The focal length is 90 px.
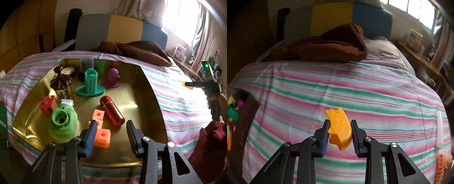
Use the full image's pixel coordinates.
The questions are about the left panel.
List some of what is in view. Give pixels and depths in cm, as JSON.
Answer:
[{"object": "gold tray", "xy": [149, 90], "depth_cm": 19.8}]

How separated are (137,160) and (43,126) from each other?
20.5cm

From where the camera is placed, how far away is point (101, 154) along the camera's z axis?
132mm

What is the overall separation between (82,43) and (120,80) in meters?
0.885

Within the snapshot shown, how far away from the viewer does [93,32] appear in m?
0.761

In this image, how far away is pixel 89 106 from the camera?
0.200 meters

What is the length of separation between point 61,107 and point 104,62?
201mm

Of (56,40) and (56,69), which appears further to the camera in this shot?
(56,40)

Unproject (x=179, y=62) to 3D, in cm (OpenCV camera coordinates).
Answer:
(87.6, -47.5, 82.2)

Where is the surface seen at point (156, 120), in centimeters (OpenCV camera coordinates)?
(8.7, 4.3, 15.3)

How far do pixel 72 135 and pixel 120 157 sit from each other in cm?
9.3

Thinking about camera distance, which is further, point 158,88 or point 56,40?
point 56,40

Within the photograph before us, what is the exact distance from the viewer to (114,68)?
283 millimetres

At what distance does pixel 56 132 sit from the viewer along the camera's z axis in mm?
110

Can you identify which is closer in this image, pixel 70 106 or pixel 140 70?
pixel 70 106

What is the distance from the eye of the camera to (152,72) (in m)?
0.393

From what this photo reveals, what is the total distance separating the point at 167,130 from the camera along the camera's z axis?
175 millimetres

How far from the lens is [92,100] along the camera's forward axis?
212 millimetres
